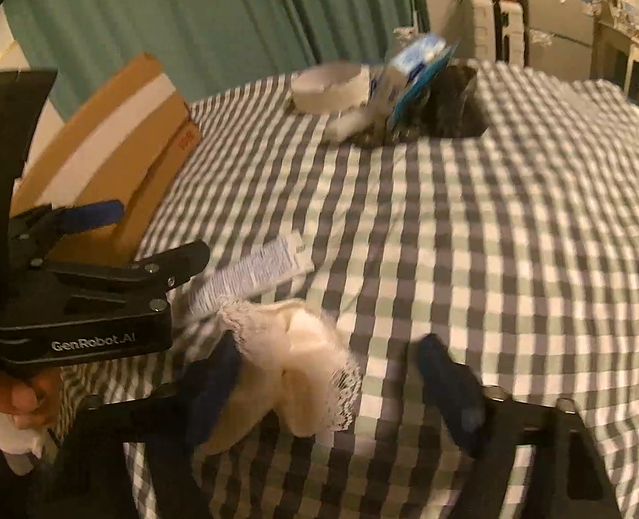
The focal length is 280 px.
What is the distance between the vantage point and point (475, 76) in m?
0.161

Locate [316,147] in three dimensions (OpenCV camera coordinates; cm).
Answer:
(-0.3, -9.3, 21.9)

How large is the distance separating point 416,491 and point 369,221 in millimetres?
144

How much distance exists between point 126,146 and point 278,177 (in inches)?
6.30

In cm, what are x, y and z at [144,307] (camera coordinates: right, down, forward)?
(-6.8, 1.8, 9.1)

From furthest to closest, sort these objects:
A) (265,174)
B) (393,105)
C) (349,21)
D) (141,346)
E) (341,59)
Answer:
(341,59) → (349,21) → (265,174) → (393,105) → (141,346)

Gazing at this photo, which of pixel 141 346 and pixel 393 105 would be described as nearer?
pixel 141 346

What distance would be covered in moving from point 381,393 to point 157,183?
285 mm

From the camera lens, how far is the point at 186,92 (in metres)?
0.906

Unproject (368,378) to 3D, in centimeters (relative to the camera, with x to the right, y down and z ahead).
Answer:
(2.1, 5.3, 11.6)

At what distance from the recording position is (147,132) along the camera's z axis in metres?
0.225

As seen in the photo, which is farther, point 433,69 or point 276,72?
point 276,72

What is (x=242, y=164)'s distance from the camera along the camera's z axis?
24.2 cm

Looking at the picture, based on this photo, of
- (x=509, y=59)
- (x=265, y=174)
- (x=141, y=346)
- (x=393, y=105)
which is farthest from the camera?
(x=509, y=59)

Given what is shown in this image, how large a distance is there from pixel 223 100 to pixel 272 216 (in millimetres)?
275

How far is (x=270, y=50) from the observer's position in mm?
1338

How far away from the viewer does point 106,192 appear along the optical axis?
7.55 inches

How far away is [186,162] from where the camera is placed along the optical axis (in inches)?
11.51

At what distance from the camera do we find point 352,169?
193 mm

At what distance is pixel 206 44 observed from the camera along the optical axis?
930 mm

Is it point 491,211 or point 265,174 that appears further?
point 265,174

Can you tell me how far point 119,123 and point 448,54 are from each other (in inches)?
11.32

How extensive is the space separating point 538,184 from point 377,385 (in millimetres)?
159
